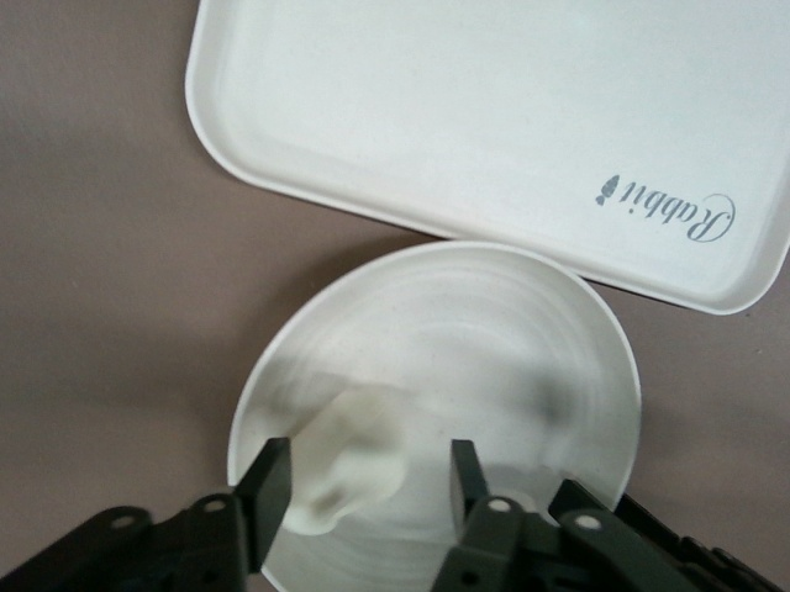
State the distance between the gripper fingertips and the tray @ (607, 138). I'd put it at 18.6 cm.
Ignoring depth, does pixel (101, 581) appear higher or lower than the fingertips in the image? In the image, pixel (101, 581) appears lower than the fingertips.
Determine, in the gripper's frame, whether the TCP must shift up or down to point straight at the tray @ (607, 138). Move the gripper up.
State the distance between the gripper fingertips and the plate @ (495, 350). I'd put it at 9.8 cm.
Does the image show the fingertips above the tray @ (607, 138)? No.
